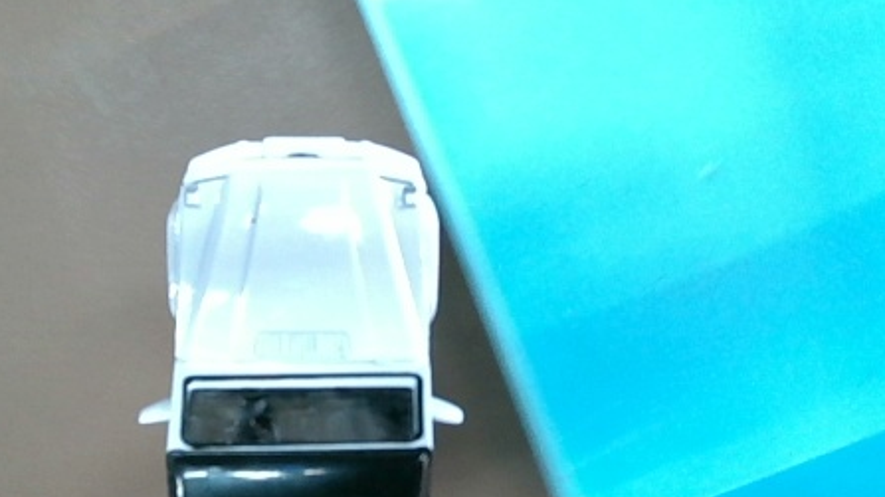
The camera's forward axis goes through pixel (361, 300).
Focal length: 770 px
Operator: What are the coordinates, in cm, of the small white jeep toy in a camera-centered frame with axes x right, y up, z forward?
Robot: [-1.1, 1.1, 13.8]
